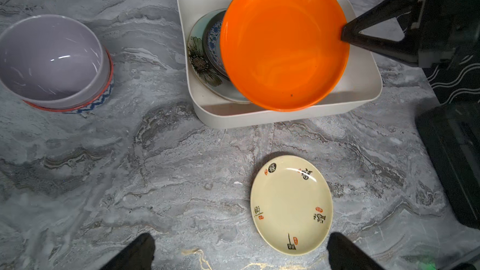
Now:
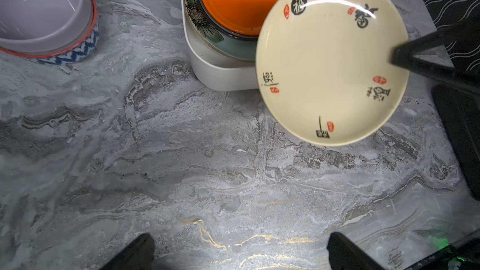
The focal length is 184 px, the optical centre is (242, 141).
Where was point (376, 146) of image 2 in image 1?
[363, 175]
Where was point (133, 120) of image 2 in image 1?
[141, 158]
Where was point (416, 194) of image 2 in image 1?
[404, 220]
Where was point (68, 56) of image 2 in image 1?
[88, 107]
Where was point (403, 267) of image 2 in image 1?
out of view
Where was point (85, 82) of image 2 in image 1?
[99, 124]
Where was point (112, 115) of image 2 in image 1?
[122, 154]
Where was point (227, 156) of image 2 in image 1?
[225, 188]
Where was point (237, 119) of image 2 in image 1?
[234, 153]
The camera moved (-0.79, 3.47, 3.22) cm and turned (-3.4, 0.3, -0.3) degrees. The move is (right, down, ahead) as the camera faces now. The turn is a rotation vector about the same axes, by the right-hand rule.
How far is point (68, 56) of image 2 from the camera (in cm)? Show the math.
In image 1: (88, 107)
Lens distortion: small, but non-square pixels can throw off triangulation
Estimated depth ≈ 22.1 cm
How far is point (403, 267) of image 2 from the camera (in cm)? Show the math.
In image 1: out of view, so can't triangulate
Estimated depth ≈ 30.7 cm
